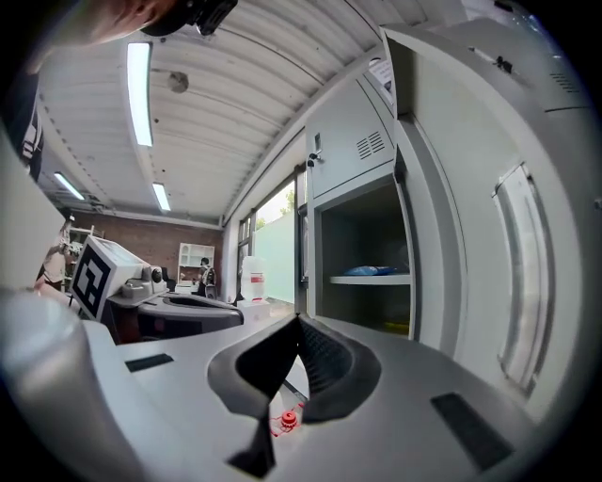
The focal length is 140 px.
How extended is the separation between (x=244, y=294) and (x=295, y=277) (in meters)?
0.57

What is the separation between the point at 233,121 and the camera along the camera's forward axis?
133.0 cm

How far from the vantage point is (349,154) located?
0.34 m

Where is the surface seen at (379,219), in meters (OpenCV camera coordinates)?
(0.358, -0.112, 0.594)

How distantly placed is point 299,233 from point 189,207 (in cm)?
357.7

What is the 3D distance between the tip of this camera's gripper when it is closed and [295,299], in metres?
1.48

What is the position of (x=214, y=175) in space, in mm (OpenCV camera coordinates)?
(-1598, -1283, 2262)

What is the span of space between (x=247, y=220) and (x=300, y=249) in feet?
7.81

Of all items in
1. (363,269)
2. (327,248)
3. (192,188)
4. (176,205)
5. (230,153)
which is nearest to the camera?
(363,269)

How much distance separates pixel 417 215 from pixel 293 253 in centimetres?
156.1

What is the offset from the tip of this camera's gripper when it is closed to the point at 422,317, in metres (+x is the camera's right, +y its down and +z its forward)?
(0.208, 0.068, 0.069)

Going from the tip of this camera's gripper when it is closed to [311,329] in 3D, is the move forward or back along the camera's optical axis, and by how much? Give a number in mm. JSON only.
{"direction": "back", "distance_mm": 20}

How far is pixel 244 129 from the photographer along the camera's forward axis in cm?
146.9

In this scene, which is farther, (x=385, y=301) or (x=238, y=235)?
(x=238, y=235)

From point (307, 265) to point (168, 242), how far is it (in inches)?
159.12

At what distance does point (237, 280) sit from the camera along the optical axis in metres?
3.45

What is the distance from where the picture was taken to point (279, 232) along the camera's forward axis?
6.724 feet

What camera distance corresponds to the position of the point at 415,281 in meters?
0.20

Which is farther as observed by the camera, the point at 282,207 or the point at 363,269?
the point at 282,207

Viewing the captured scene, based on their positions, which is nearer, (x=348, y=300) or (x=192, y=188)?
(x=348, y=300)

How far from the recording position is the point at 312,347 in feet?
0.27

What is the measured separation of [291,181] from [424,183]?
6.927ft

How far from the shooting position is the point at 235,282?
3437 mm

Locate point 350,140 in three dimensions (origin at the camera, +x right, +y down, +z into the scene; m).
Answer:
(0.140, -0.292, 0.337)

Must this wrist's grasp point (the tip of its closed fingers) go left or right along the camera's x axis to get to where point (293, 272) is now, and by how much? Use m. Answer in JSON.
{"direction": "left", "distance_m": 0.076}

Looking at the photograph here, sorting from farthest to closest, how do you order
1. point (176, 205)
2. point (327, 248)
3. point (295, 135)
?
point (176, 205)
point (295, 135)
point (327, 248)

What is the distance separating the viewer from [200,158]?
5.905ft
